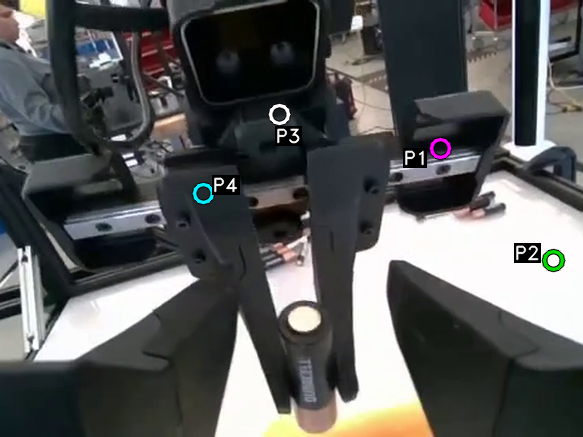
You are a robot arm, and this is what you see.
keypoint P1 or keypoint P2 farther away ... keypoint P2
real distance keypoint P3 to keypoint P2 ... 408 mm
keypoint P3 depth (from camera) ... 147 mm
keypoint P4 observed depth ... 134 mm
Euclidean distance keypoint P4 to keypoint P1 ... 101 mm
